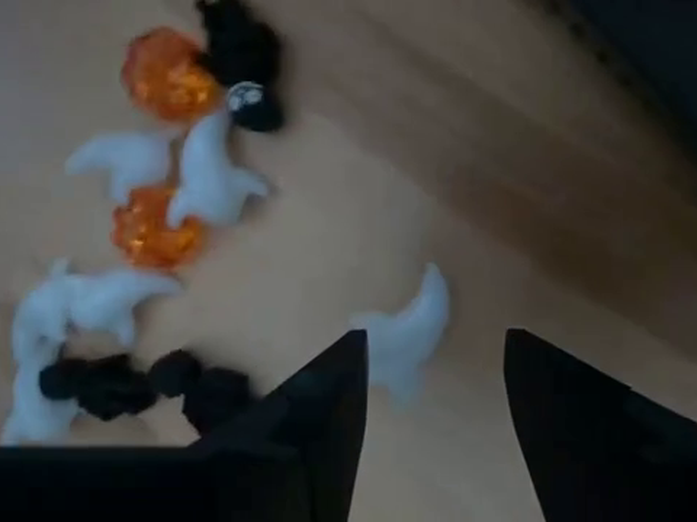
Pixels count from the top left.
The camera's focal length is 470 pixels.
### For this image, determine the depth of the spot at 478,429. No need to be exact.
121 mm

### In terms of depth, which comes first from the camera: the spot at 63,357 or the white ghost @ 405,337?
The white ghost @ 405,337

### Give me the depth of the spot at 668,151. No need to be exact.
101 mm

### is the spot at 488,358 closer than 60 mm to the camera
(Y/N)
N

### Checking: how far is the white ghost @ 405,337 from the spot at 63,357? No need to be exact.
113 mm

